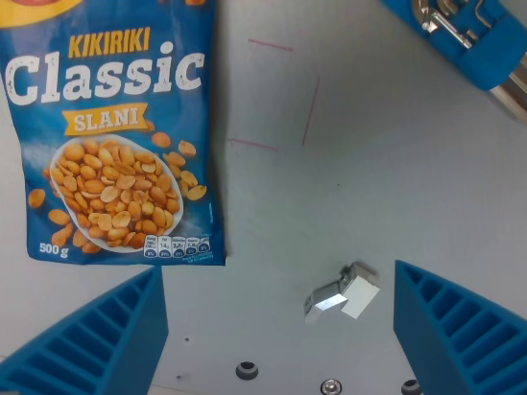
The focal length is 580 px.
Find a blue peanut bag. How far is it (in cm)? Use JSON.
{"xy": [105, 77], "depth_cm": 44.3}
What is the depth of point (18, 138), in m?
0.49
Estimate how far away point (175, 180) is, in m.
0.48
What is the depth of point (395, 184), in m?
0.54
